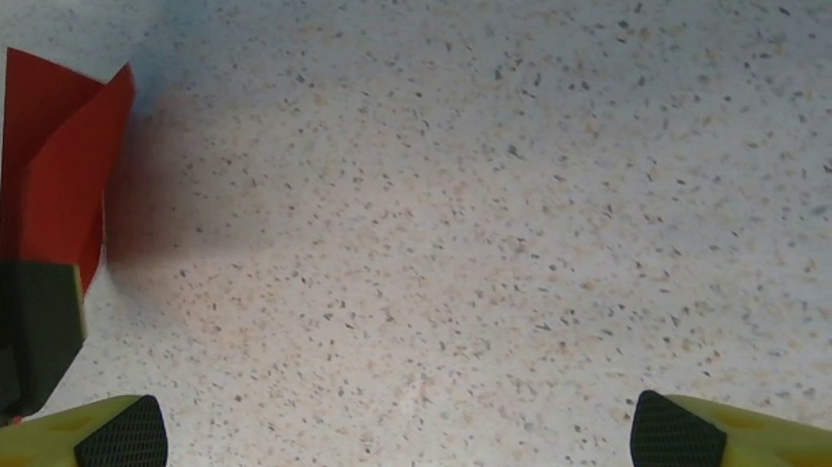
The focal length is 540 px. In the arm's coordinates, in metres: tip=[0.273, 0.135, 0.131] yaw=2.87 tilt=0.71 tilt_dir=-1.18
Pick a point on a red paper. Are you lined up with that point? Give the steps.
Red paper: pixel (65, 119)
Spot straight below the gripper: (552, 337)
Offset right in the picture ≈ -0.216 m
Offset up in the picture ≈ 0.100 m
Picture right, in the arm's axes = (cos(yaw), sin(yaw)) = (cos(2.87), sin(2.87)) = (-0.963, 0.268)
Picture up, in the arm's axes = (-sin(yaw), cos(yaw)) = (-0.268, -0.963)
Move = offset right × picture right + offset up × picture up = -0.216 × (-0.963, 0.268) + 0.100 × (-0.268, -0.963) = (0.181, -0.154) m
Goal = tip + move = (0.273, 0.135) + (0.181, -0.154) = (0.454, -0.019) m
Length of the move = √(0.181² + (-0.154)²) = 0.238 m
Lined up (within 0.02 m)? 0.238 ≥ 0.02, so no
